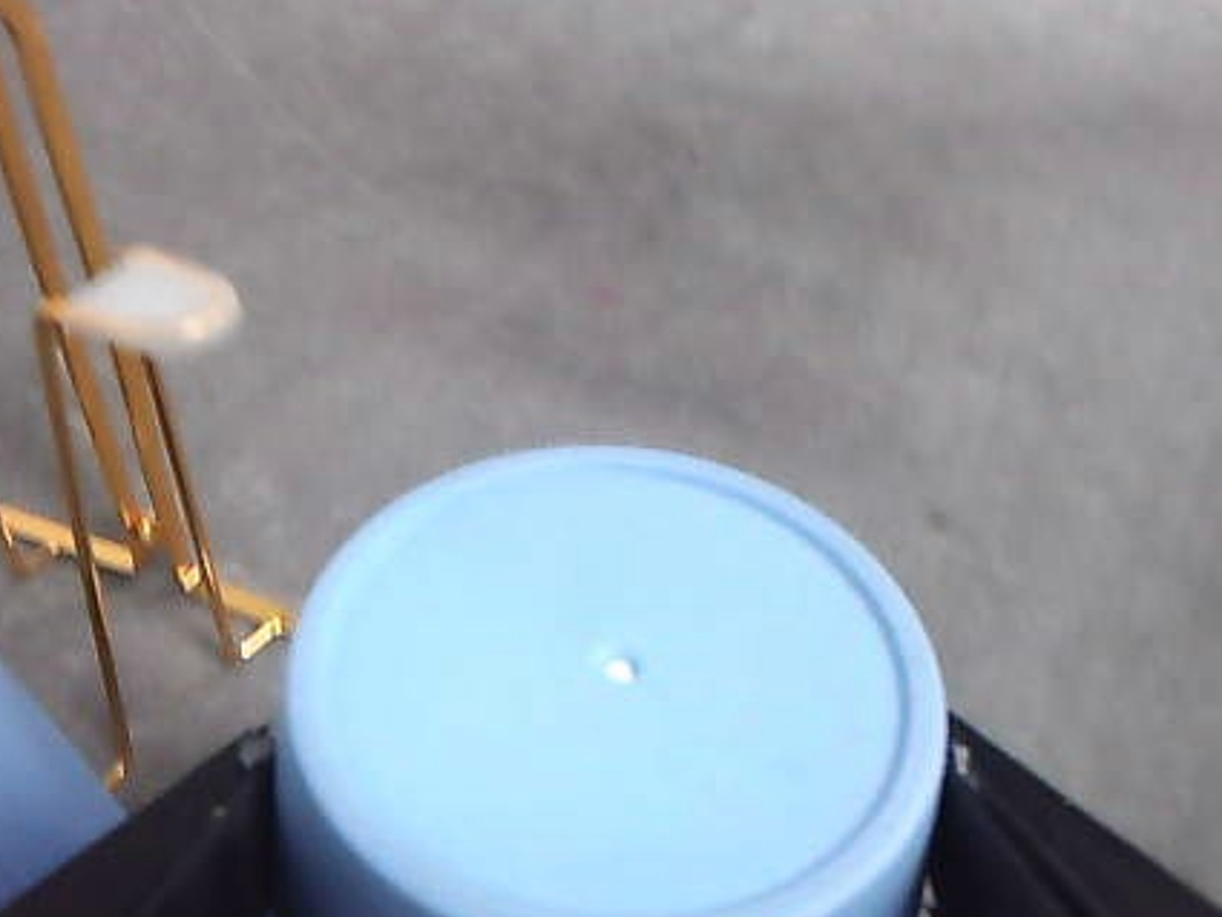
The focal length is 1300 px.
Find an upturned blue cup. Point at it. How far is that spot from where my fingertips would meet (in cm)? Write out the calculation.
Where the fingertips would meet: at (610, 763), depth ≈ 12.3 cm
Upturned blue cup: at (608, 766), depth ≈ 10.2 cm
Ahead = object depth − fingertip depth = 10.2 − 12.3 = -2.1 cm
Right of the fingertips ≈ 0.0 cm
Down from the fingertips ≈ -0.5 cm
Straight-line distance = √(ahead² + right² + down²) = √((-2.1)² + 0.0² + (-0.5)²) = 2.2 cm
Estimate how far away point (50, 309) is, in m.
0.204
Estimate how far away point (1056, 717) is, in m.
0.332
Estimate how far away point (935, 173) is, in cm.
49.3
